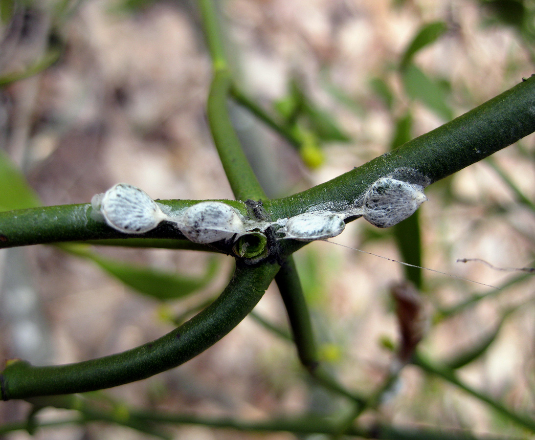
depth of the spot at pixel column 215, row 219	6.5 cm.
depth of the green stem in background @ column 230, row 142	8.1 cm.
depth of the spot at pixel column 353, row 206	6.9 cm.
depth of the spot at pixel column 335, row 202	6.9 cm.
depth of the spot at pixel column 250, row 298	6.7 cm.
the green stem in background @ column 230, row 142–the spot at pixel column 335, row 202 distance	2.0 cm.
